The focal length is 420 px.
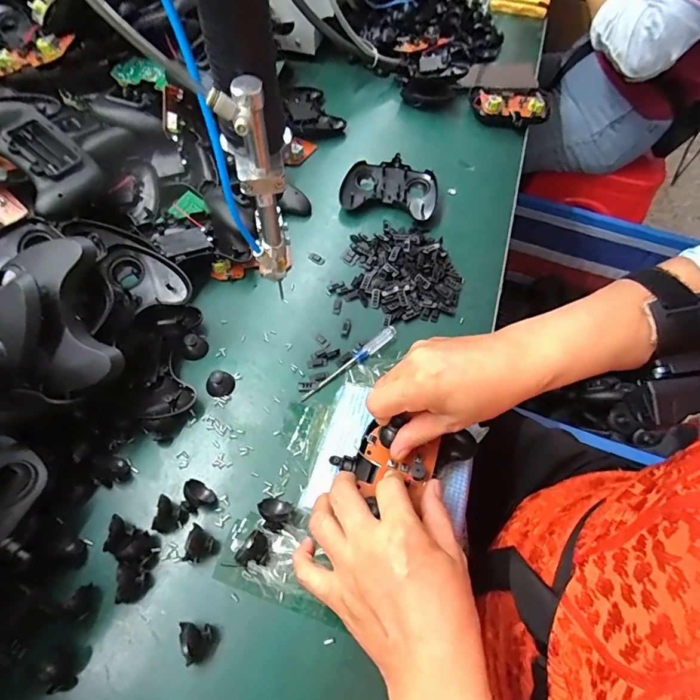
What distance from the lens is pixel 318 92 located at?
66.7 centimetres

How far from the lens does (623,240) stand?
41.99 inches

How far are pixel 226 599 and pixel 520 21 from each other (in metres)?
1.075

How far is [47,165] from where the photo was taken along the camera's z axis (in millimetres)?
434

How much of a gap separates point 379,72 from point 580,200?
0.690 m

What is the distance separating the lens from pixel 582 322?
0.931 ft

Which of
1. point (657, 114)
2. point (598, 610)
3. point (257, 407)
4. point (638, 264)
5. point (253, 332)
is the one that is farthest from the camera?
point (638, 264)

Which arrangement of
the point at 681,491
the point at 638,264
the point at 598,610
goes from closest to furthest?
the point at 681,491 → the point at 598,610 → the point at 638,264

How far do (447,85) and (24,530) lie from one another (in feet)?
2.471

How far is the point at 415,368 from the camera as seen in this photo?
0.941 feet

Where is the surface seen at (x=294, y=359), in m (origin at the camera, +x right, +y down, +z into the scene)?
(-0.056, 0.009, 0.421)

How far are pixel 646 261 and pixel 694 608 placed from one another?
1.156 m

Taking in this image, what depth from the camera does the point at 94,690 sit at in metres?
0.289

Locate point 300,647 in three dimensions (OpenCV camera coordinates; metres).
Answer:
(-0.035, 0.212, 0.298)

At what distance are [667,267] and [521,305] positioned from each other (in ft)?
2.668

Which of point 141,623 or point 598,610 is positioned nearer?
point 598,610

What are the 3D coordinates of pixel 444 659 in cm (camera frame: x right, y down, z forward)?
(5.0, 16.5, 22.3)

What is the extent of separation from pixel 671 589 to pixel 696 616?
1.4 cm

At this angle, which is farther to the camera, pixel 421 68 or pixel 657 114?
pixel 657 114

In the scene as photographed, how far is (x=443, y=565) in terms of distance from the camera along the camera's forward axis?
0.243m

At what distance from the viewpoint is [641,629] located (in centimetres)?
18.7

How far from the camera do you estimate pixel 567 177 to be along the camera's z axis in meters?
1.071

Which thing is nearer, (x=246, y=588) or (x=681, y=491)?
(x=681, y=491)
